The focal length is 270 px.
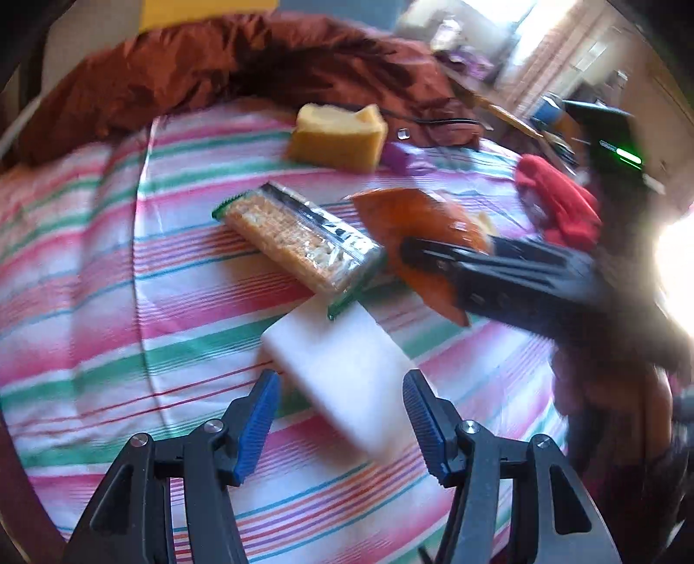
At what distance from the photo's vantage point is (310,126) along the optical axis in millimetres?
179

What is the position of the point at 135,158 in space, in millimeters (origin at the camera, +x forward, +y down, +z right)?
(158, -130, -183)

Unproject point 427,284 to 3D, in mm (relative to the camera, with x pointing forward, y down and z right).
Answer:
(160, -12, 54)

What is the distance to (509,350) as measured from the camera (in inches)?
8.20

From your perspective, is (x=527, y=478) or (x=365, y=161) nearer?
(x=527, y=478)

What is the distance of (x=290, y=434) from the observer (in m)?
0.130

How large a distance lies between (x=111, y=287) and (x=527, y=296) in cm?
22.1

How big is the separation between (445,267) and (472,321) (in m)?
0.095

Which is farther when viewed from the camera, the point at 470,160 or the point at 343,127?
the point at 470,160

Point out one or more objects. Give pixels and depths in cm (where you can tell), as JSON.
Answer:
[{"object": "white block", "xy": [343, 369], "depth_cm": 13.6}, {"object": "clear cracker pack", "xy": [299, 243]}]

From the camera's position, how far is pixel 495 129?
80.7 centimetres

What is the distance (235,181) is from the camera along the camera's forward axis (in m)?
0.182

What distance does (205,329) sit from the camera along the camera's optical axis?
137 millimetres

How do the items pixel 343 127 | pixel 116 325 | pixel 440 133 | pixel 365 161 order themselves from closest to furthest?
pixel 116 325
pixel 343 127
pixel 365 161
pixel 440 133

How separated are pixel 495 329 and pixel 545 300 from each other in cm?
14.9

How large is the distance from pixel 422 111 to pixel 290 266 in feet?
0.970

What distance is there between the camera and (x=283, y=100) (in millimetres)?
230

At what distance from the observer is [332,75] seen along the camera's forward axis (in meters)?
0.207
